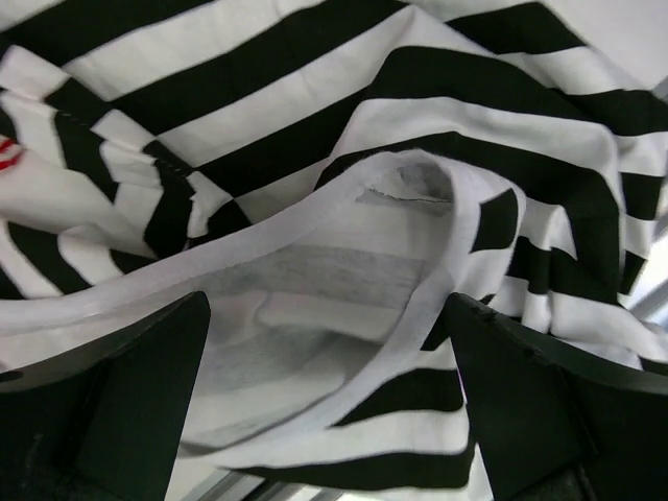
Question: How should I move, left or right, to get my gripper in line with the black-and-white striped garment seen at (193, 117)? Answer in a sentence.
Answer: Pretty sure it's left.

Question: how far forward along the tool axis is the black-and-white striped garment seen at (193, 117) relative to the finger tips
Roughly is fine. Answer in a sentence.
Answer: It's 8 centimeters.

